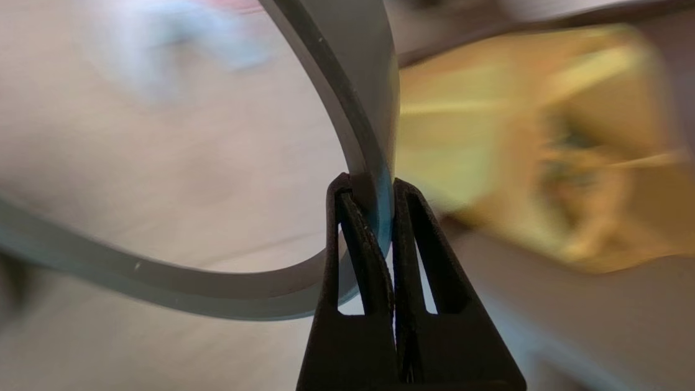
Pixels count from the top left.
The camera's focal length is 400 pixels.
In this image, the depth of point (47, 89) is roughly 0.491 m.
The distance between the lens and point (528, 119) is 0.382 m.
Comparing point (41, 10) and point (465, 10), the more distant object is point (465, 10).
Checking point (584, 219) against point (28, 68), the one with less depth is point (584, 219).
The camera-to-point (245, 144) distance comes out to 0.581 m.
